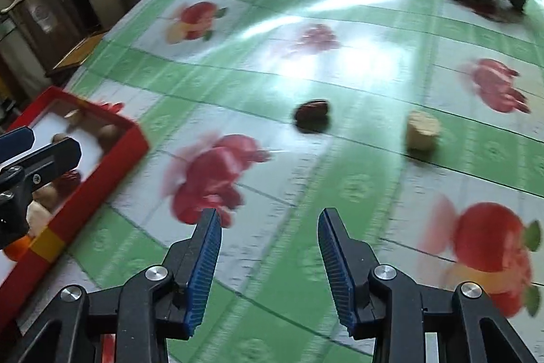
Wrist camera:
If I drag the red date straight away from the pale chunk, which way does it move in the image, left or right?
left
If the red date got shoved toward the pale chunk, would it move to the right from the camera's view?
yes
